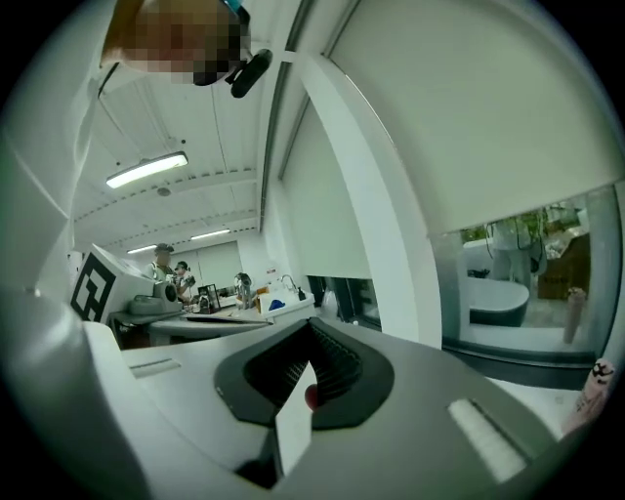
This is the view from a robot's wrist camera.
The photo places point (267, 182) at a depth of 2.56 m.
In the comparison between point (176, 219) and point (292, 259), the closer to the camera is point (292, 259).
Point (337, 255) is at a depth of 1.16 m.
The real-world distance between point (267, 182) and point (292, 259) is approximately 1.57 m.
The distance from point (191, 148) to point (318, 193) is 1.83 m.
Of the pair point (346, 207) and point (191, 148), the one farther out is point (191, 148).
The segment joining point (346, 207) and point (337, 255) has a length of 0.39 m.
From the lens, point (318, 193) is about 1.23 m away.
